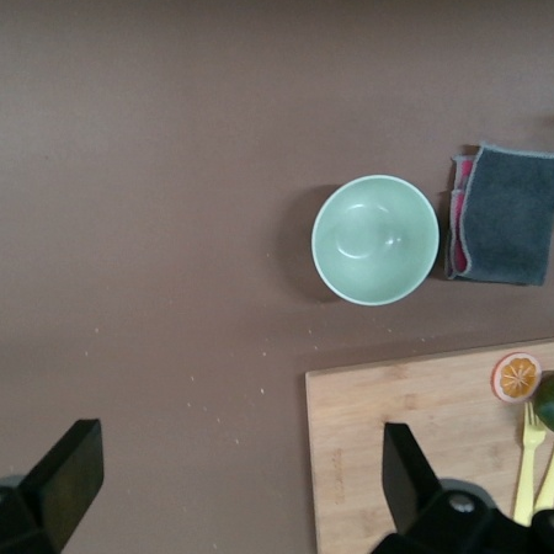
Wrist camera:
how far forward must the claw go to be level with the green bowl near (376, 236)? roughly 12.5 inches
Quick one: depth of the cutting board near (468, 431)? roughly 20.8 inches
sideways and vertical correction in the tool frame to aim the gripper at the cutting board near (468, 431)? right 8.9 inches and down 6.8 inches
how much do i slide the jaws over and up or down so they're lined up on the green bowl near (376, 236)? right 4.3 inches and up 1.8 inches
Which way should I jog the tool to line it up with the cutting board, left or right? right
